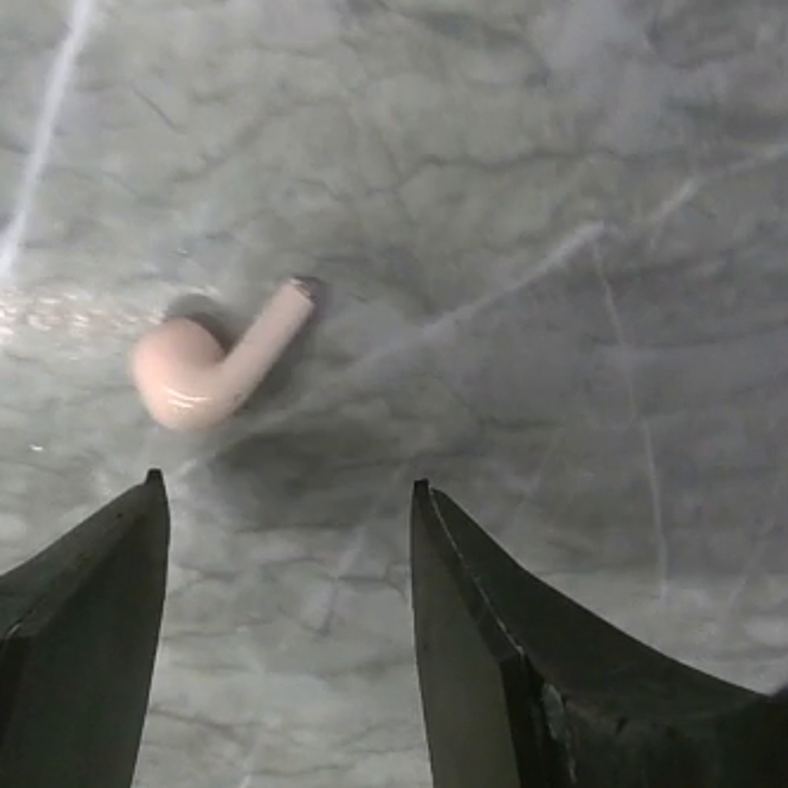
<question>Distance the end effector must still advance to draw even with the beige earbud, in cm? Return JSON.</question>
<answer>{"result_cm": 1.8}</answer>
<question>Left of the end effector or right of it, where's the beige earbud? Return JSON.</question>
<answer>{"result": "left"}</answer>
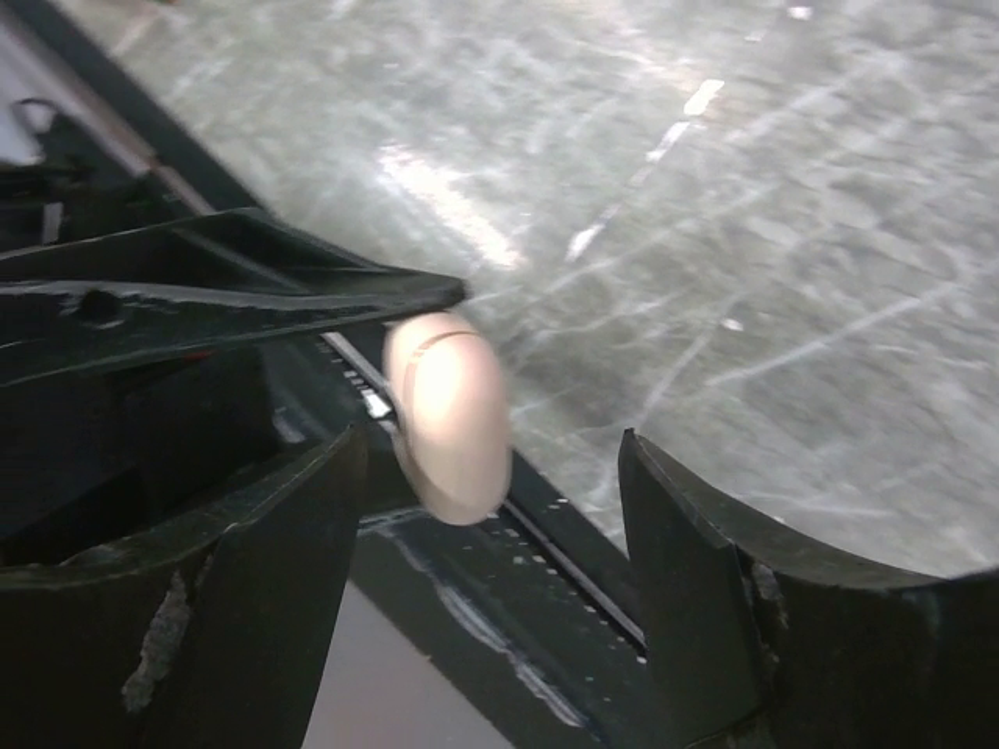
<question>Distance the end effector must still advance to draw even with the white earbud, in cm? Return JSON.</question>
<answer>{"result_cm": 0.6}</answer>
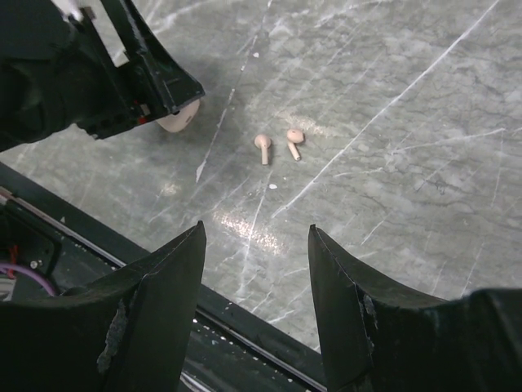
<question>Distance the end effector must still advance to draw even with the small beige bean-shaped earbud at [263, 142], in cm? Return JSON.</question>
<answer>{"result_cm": 16.8}</answer>
